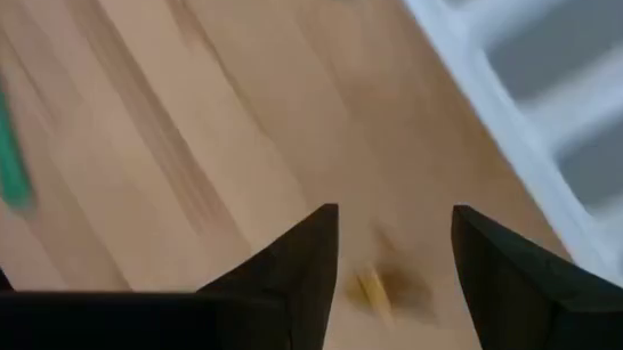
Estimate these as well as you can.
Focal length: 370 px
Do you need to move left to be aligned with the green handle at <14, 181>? Yes
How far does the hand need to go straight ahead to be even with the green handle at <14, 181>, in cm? 13.2
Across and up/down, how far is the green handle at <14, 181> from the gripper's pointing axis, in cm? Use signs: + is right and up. (-24.9, -5.1)
